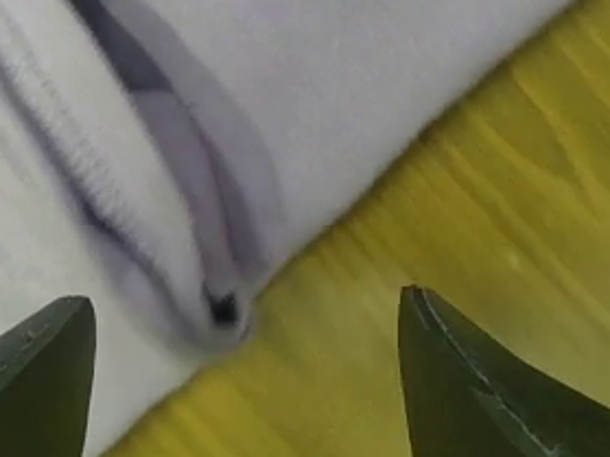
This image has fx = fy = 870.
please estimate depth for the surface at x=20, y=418 approx. 107 mm
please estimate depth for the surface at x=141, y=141 approx. 189 mm
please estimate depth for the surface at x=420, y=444 approx. 134 mm
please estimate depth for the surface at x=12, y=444 approx. 103 mm
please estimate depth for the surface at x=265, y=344 approx. 200 mm
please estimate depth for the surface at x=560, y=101 approx. 167 mm
